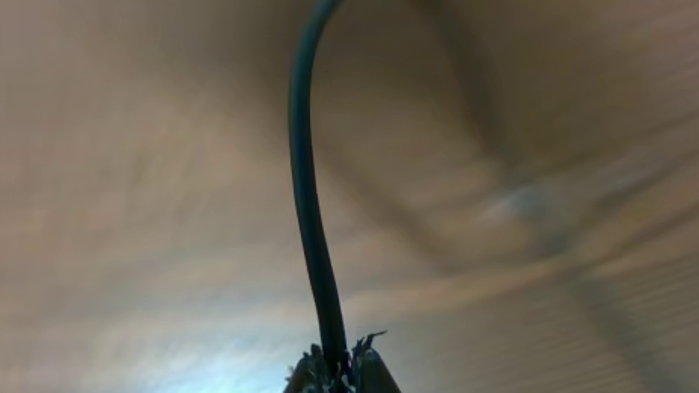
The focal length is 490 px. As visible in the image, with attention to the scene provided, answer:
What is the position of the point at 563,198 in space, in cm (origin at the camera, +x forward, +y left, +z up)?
(22.5, -9.6, -0.1)

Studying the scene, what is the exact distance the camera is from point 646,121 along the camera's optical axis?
231 mm

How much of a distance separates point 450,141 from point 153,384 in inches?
6.42

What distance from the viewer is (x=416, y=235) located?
215mm

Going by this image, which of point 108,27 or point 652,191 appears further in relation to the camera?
point 652,191

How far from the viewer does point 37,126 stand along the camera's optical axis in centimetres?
19.0

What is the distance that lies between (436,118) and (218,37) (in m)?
0.097

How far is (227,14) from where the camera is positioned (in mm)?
202

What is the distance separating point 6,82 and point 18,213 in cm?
5.2

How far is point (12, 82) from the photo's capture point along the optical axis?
0.189 metres

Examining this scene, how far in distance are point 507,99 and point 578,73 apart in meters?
0.036

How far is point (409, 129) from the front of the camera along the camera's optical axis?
214 millimetres

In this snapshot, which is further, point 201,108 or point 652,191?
point 652,191

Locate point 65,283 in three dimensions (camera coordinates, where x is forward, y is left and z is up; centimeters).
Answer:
(19.2, 11.5, -3.5)

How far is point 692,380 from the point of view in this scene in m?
0.236

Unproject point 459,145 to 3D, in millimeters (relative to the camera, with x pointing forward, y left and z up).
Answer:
(217, -47, 22)

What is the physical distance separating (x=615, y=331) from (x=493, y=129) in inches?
4.35

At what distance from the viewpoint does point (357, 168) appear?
0.690 feet

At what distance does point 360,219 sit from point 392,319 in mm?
46

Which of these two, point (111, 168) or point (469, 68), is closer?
point (111, 168)

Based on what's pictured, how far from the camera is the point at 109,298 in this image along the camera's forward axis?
195 millimetres
